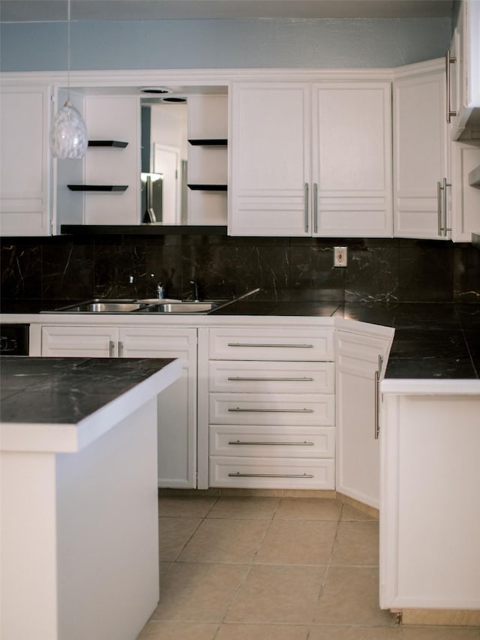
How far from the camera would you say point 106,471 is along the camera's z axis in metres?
2.28

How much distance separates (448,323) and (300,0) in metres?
1.87

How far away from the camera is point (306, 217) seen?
4.41 m

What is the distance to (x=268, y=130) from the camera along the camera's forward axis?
4383 millimetres

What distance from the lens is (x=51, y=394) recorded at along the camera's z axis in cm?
220

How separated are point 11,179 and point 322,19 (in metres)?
1.93

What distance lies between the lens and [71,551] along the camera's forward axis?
2.03 m

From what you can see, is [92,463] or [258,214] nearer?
[92,463]

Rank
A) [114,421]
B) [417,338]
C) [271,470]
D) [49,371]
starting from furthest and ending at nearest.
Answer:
1. [271,470]
2. [417,338]
3. [49,371]
4. [114,421]

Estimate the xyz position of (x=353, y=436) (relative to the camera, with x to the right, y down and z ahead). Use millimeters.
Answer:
(533, 545, 3873)

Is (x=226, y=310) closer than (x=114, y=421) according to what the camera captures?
No

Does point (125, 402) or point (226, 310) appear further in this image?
point (226, 310)

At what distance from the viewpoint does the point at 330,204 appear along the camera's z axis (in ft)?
14.4

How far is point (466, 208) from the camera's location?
13.4 ft

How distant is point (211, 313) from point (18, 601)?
2277 mm

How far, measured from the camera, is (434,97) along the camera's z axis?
13.6ft

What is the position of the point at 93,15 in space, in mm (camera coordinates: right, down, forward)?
(-815, -1693, 4590)

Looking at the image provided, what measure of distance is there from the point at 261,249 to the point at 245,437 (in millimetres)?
1197

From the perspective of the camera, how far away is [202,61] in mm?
4625

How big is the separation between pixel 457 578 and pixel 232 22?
328cm

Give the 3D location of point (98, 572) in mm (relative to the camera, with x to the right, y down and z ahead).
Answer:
(-379, 676, 2215)

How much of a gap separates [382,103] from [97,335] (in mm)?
1912

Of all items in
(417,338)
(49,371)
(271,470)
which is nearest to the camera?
(49,371)
